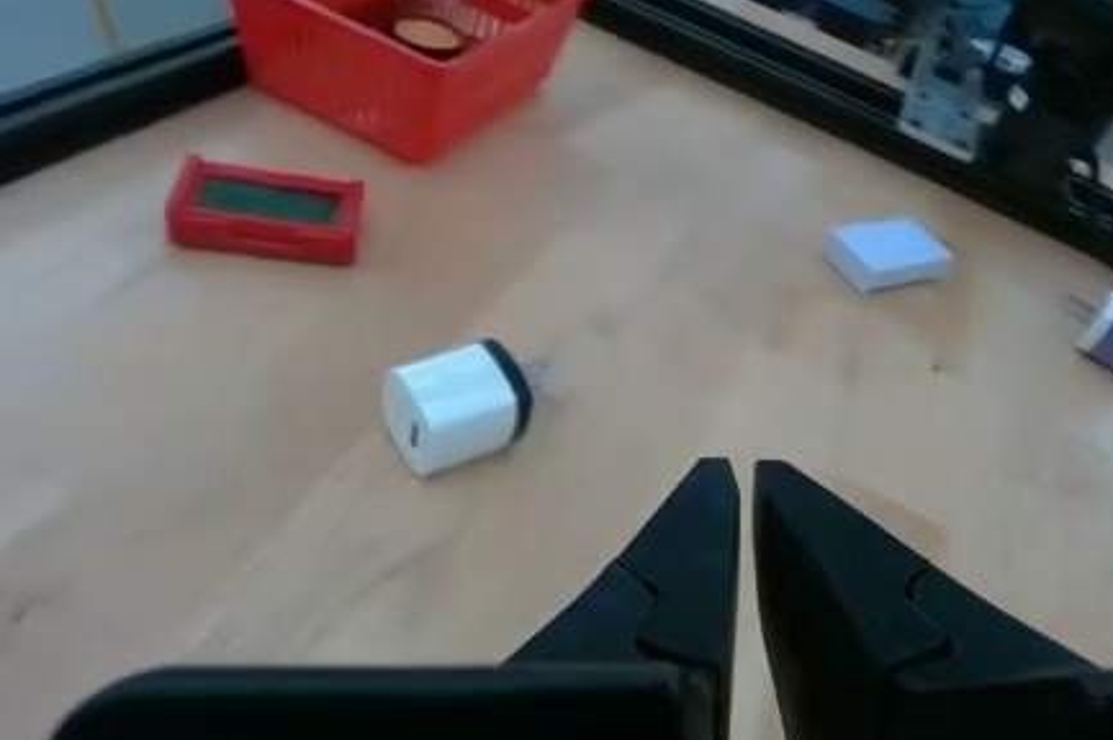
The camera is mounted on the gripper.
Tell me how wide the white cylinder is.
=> Looks like 43 millimetres.
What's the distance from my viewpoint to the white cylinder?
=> Roughly 236 millimetres from the viewpoint.
